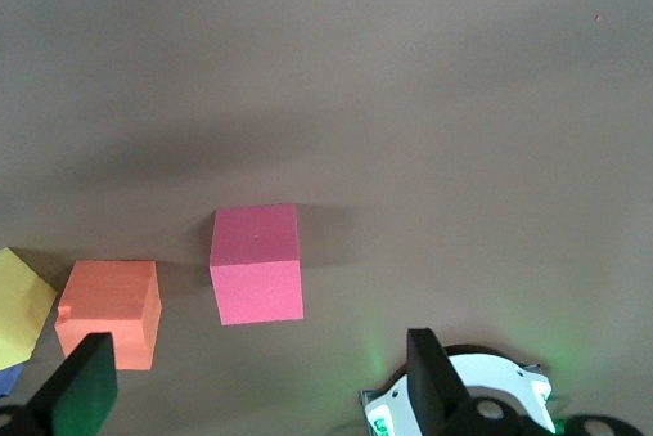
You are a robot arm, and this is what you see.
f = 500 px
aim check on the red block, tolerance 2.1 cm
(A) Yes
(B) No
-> B
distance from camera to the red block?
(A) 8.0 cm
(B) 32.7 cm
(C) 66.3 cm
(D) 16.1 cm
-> B
